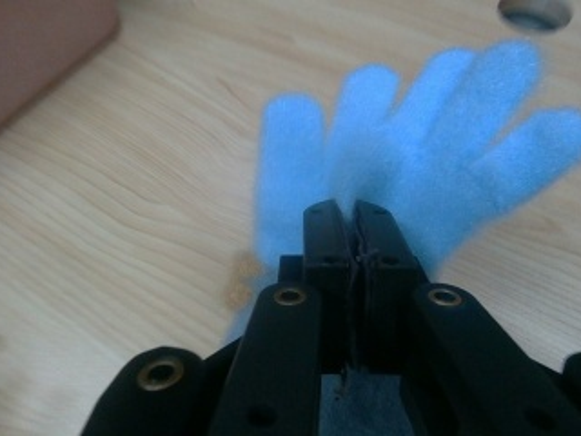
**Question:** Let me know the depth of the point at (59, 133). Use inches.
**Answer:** 10.5 inches

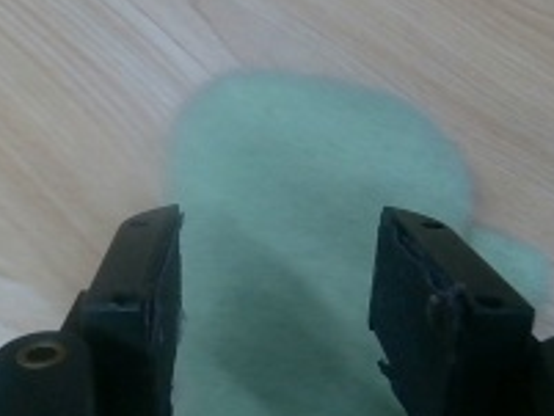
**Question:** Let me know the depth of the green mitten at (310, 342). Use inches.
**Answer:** 5.0 inches

